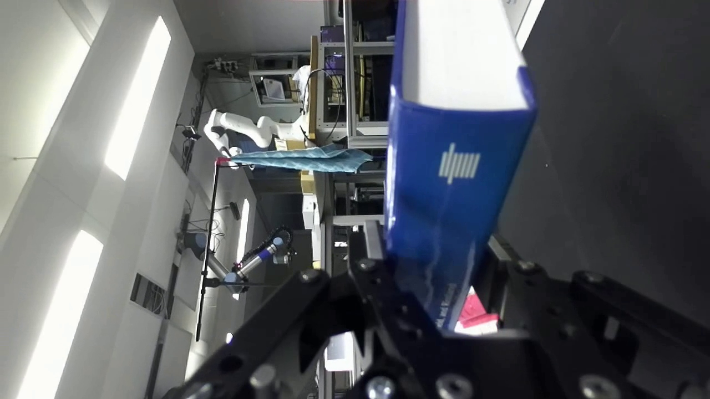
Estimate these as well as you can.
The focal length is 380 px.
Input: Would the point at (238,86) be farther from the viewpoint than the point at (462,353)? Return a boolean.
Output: True
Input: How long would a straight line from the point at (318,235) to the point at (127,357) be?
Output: 1.74 m.
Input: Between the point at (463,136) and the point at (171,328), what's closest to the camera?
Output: The point at (463,136).
